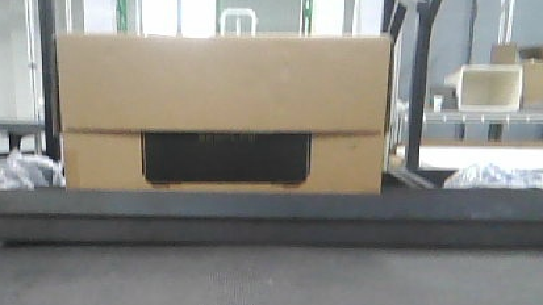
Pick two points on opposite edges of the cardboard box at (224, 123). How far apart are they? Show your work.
Actual size ≈ 20.7 cm
Edge pixels: (224, 39), (224, 190)
Apparent size = 190 − 39 = 151 px
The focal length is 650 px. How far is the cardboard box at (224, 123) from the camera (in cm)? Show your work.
Distance = focal length × actual size ÷ apparent size = 650 × 20.7 ÷ 151 = 89.1 cm
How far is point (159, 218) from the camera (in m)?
0.91
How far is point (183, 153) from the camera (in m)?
0.91
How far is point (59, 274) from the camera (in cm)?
79.8
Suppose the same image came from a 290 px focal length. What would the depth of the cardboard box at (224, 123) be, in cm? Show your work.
Distance = focal length × actual size ÷ apparent size = 290 × 20.7 ÷ 151 = 39.8 cm
